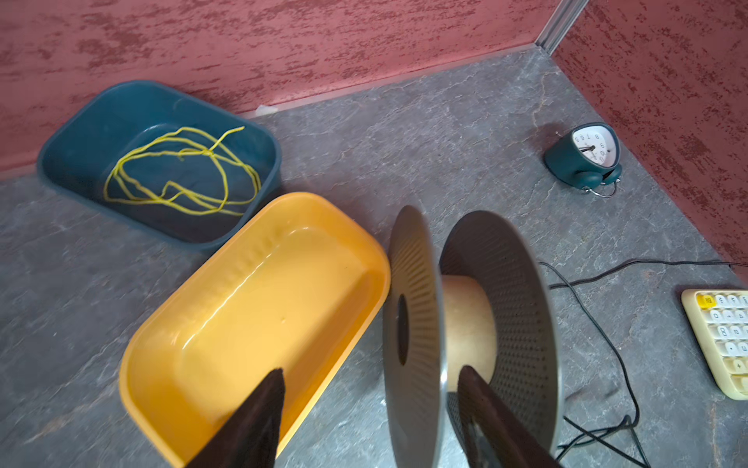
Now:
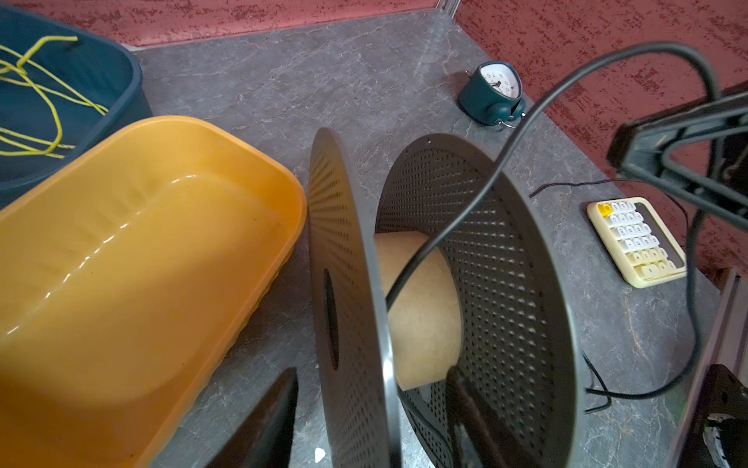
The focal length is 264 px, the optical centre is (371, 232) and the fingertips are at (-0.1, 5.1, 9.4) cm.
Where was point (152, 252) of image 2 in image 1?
[275, 286]
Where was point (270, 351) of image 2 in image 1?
[348, 380]
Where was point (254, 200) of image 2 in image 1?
[346, 253]
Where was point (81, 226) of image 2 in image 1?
[236, 266]
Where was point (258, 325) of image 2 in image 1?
[347, 361]
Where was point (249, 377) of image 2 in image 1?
[333, 398]
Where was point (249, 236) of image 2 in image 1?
[340, 282]
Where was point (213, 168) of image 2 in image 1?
[319, 225]
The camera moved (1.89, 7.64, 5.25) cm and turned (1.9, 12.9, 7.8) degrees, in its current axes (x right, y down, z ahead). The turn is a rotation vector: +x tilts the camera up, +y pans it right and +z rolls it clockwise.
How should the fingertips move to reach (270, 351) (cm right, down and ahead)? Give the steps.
Same point in image 1: (348, 380)
Lens distortion: small, but non-square pixels can throw off triangulation
Depth ≈ 23.1 cm
Right of the camera ≈ -8.8 cm
Down from the camera ≈ 9.7 cm
From the fingertips = (right, down, depth) - fingertips = (-8.8, 9.7, 23.1) - (-0.1, 5.1, 9.4) = (-8.7, 4.6, 13.7) cm
Between the fingers? no
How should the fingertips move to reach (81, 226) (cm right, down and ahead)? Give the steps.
Same point in image 1: (236, 266)
Lens distortion: small
Corrected for the turn = (236, 266) rotated by (-1.9, -12.9, -7.8) degrees = (157, 307)
Parallax in y = 307 - 226 = 81 px
Pixels from centre = 307 - 232 = 75 px
Depth = (focal length · move down - pixels from centre · move ahead) / parallax = (264 · 7.64 - 75 · 5.25) / 81 = (2016.96 - 393.75) / 81 = 1623.21 / 81 = 20.0 cm
Right of the camera = (x - centre x) · depth / focal length = (81 - 371) · 20.0 / 264 = -22.0 cm
Down from the camera = (y - centre y) · depth / focal length = (226 - 232) · 20.0 / 264 = -0.5 cm
From the fingertips = (right, down, depth) - fingertips = (-22.0, -0.5, 20.0) - (-0.1, 5.1, 9.4) = (-21.9, -5.6, 10.6) cm
Between the fingers? no
